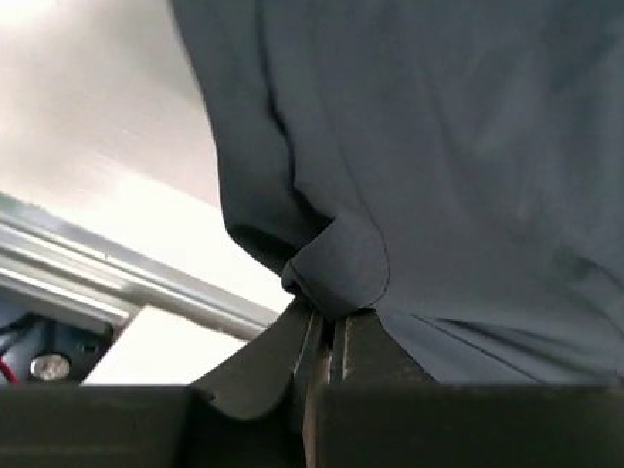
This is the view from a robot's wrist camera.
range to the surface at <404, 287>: 28.1 centimeters.
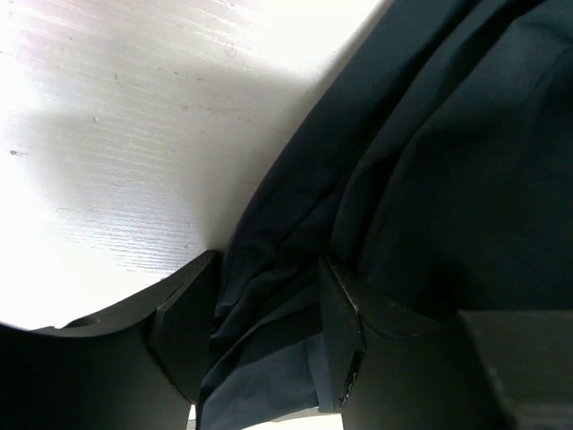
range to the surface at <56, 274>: 13.8 centimeters.
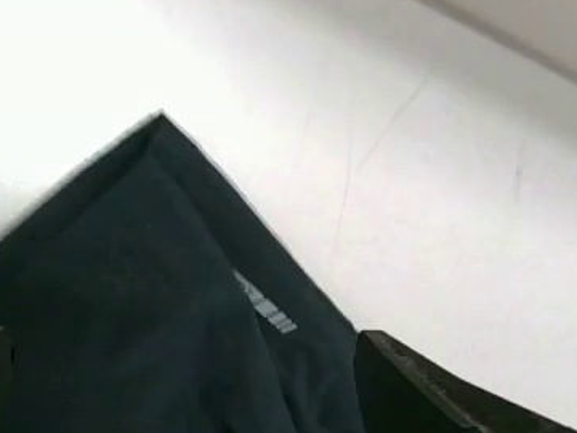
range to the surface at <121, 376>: 29.0 centimeters.
